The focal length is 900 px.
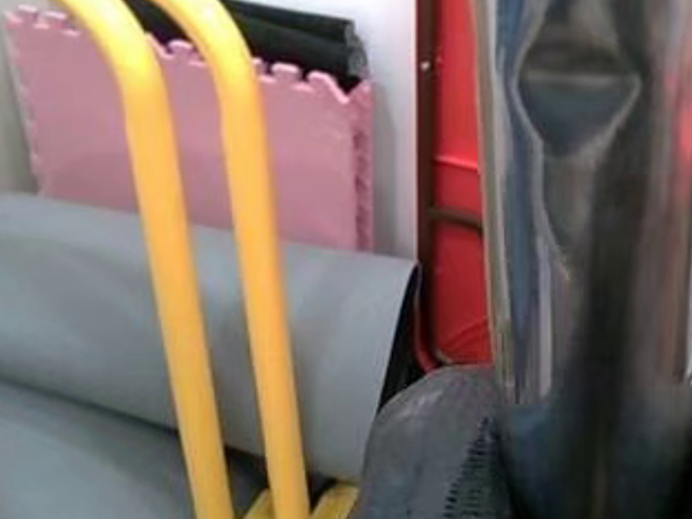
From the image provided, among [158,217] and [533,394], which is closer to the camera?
[533,394]

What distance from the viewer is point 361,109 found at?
3.517 feet

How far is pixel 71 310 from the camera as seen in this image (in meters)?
1.019

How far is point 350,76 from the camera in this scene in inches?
42.09

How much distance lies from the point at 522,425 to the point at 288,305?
0.928m

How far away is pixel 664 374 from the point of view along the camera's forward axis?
0.213 feet

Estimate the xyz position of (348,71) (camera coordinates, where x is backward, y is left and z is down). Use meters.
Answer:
(-1.066, -0.005, -0.220)

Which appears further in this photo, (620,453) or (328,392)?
(328,392)

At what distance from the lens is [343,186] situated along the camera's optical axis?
3.600 feet

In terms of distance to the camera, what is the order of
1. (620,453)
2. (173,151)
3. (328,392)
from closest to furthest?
(620,453) < (173,151) < (328,392)

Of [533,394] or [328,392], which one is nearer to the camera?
[533,394]

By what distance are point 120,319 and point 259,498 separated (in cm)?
32.0

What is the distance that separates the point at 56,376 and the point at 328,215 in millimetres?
356

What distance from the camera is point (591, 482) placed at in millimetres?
69

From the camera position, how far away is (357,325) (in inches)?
38.67

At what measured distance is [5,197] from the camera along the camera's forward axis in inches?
47.61

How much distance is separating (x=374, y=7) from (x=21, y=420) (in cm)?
62.0

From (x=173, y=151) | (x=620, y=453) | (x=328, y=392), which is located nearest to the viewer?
(x=620, y=453)

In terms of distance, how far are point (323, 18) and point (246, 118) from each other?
12.55 inches

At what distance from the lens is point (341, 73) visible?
3.517 ft

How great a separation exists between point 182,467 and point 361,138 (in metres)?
0.451

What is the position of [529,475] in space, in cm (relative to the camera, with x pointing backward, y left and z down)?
(-7.2, -1.5, 1.8)

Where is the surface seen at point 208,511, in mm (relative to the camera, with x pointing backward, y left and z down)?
(-1016, 148, 278)
